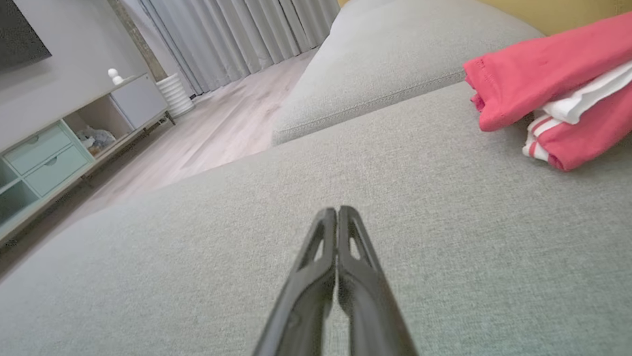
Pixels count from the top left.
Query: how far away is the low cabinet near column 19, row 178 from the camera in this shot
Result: About 72.5 inches
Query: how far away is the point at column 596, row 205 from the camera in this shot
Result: About 6.9 inches
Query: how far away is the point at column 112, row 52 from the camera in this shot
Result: About 122.1 inches
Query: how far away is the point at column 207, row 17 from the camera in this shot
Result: About 142.2 inches
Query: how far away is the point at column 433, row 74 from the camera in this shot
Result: About 22.6 inches
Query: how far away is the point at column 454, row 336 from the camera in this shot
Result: About 6.1 inches
